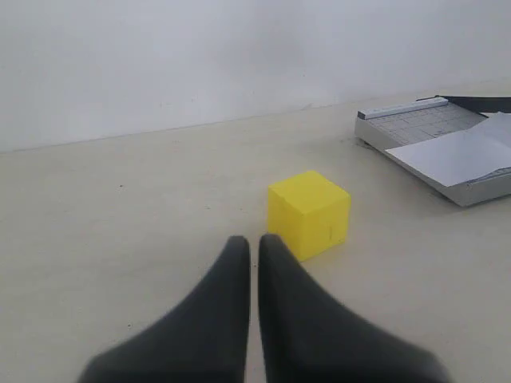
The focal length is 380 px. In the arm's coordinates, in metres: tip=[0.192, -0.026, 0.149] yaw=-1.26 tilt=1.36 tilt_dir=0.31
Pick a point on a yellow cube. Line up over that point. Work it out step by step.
Yellow cube: at (307, 207)
Where the gripper would land: below the image
Offset right in the image ≈ 0.062 m
Offset up in the image ≈ 0.207 m
Image right, in the arm's axes = (cos(yaw), sin(yaw)) = (cos(-1.26), sin(-1.26)) = (0.306, -0.952)
Image up, in the arm's axes = (-sin(yaw), cos(yaw)) = (0.952, 0.306)
Move = offset right × image right + offset up × image up = 0.062 × (0.306, -0.952) + 0.207 × (0.952, 0.306) = (0.216, 0.004) m
Goal = tip + move = (0.192, -0.026) + (0.216, 0.004) = (0.408, -0.022) m
Length of the move = √(0.216² + 0.004²) = 0.216 m
Lined up to begin with (within 0.02 m)? 0.216 ≥ 0.02, so no
